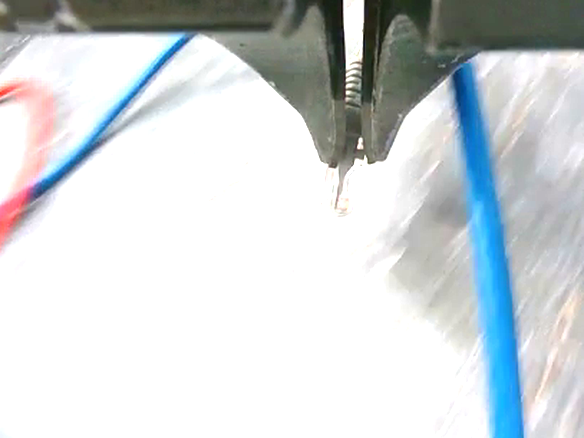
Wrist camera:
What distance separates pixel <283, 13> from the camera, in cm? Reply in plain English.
Somewhere near 3.4 cm.
